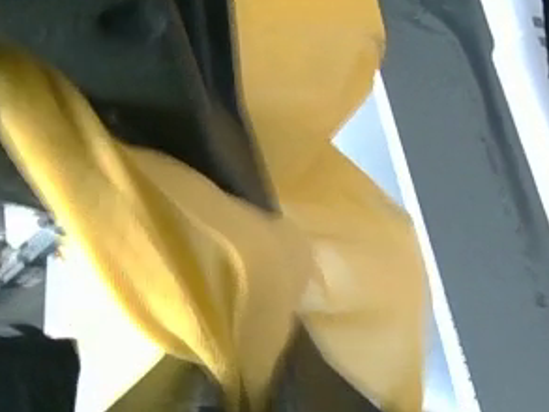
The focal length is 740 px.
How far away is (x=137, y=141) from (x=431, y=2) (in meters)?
0.411

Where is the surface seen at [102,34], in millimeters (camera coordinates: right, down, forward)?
(-20, -20, 86)

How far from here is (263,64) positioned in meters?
0.142

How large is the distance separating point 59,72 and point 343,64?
0.075 m

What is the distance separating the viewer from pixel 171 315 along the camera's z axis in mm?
98

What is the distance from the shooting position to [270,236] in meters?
0.114

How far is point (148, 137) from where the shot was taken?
10.7 centimetres

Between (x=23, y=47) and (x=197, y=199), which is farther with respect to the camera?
(x=197, y=199)

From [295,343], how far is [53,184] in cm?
4.3

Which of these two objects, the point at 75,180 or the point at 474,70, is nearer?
the point at 75,180

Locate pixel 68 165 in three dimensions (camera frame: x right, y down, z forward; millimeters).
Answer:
(-27, -5, 96)

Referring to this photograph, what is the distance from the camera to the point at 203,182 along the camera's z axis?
0.109 meters

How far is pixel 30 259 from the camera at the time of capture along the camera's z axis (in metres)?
0.880

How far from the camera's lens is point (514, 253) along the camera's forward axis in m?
0.428

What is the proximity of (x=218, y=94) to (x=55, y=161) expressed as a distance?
0.094 ft

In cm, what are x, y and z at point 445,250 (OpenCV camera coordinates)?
(10.7, 2.8, 46.3)

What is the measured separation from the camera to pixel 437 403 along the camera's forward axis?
463 mm

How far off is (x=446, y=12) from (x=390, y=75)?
0.185ft

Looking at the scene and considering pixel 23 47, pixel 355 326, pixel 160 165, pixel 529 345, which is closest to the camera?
pixel 23 47

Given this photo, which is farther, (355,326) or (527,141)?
(527,141)

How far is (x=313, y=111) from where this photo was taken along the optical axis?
0.495 feet

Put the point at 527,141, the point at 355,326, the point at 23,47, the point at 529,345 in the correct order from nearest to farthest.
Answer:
the point at 23,47
the point at 355,326
the point at 527,141
the point at 529,345
